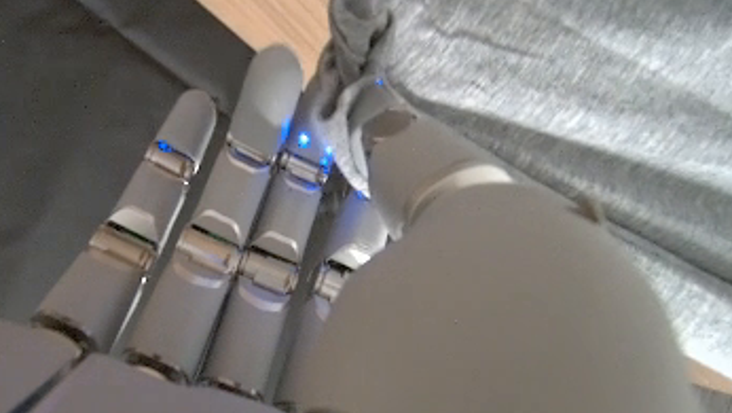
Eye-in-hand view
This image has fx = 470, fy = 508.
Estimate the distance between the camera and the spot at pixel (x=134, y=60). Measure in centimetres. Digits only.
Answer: 28.8
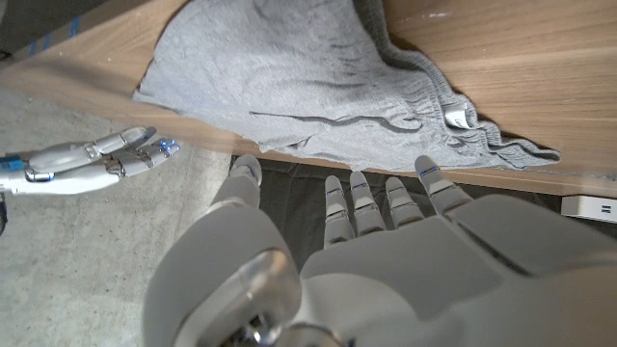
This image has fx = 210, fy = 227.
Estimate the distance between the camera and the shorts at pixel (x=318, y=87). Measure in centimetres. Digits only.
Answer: 22.0
